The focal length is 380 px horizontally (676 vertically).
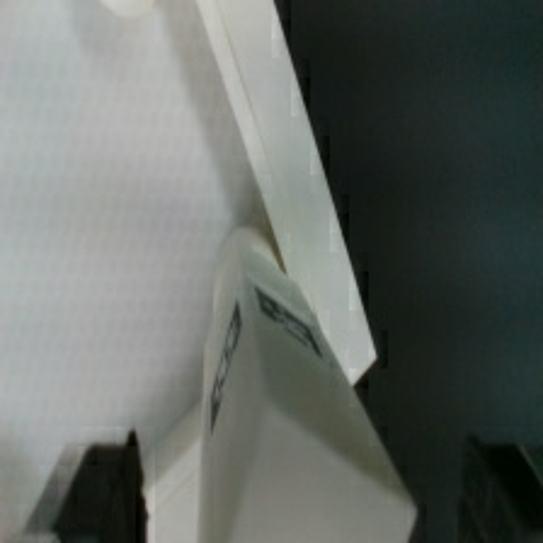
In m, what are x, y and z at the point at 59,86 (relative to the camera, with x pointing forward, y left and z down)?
(0.175, 0.098, -0.046)

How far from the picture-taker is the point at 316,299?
18.1cm

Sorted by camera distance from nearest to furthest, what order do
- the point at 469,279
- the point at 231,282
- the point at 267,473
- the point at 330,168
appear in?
the point at 267,473 < the point at 231,282 < the point at 330,168 < the point at 469,279

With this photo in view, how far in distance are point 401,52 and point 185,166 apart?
0.115 metres

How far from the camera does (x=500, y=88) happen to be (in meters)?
0.210

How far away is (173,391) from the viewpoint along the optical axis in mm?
202

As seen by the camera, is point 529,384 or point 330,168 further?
point 529,384

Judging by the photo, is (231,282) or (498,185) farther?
(498,185)

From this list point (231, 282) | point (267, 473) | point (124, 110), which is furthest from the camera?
point (124, 110)

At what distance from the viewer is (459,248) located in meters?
0.219

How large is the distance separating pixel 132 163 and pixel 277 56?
0.076m

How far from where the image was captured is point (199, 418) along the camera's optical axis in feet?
0.635

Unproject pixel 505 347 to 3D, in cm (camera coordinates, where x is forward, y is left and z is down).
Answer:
(23.2, -13.9, 2.7)

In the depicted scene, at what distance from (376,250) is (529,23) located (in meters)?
0.108

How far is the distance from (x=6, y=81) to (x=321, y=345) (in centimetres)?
15.7

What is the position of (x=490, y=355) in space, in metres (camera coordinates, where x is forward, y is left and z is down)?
(0.231, -0.129, 0.030)

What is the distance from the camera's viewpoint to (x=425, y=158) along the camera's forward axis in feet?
0.684

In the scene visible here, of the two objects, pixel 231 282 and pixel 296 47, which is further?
pixel 296 47

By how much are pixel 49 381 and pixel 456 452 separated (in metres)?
0.231

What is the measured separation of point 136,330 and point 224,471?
131 millimetres

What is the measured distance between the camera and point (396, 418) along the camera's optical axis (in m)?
0.227

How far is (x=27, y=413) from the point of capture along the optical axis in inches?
7.56

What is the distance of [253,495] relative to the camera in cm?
6.4
